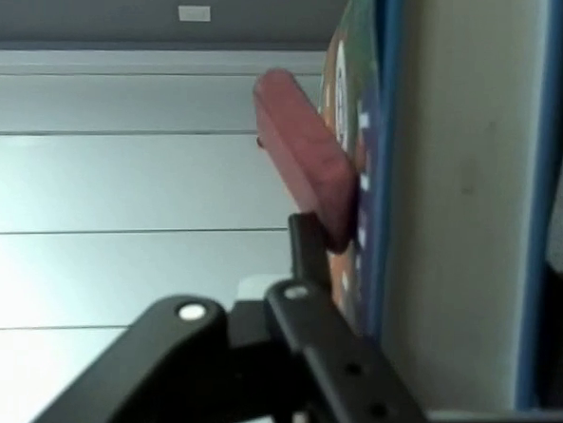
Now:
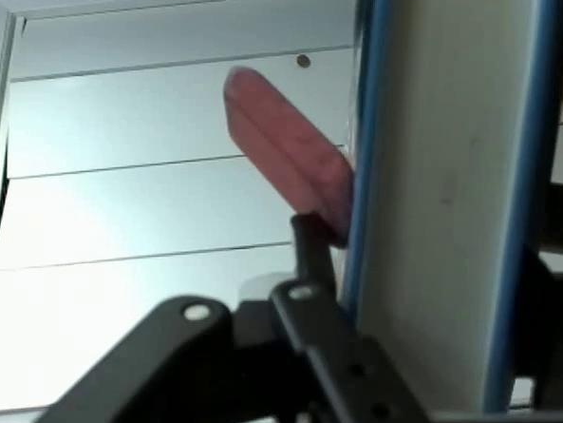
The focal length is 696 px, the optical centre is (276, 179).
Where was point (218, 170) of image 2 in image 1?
[161, 243]
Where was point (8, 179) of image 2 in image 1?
out of view
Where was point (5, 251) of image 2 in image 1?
out of view
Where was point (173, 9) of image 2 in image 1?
[138, 78]
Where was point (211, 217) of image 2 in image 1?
[154, 291]
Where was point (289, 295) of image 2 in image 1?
on the gripper
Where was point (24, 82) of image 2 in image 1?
out of view
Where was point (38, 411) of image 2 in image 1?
out of view
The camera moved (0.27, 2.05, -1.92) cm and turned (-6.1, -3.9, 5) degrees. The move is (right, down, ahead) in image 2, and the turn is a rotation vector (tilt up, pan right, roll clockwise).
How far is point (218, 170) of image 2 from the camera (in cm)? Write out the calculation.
In image 1: (161, 243)
Lens distortion: small
Without the rotation = (161, 243) rotated by (6.1, 3.9, -5) degrees = (212, 176)
Disparity in x = 212 - 218 = -6 px, too small to triangulate
Depth by eye ≈ 251.8 cm
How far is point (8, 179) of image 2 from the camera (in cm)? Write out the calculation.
In image 1: out of view, so can't triangulate
Depth by eye ≈ 249.3 cm
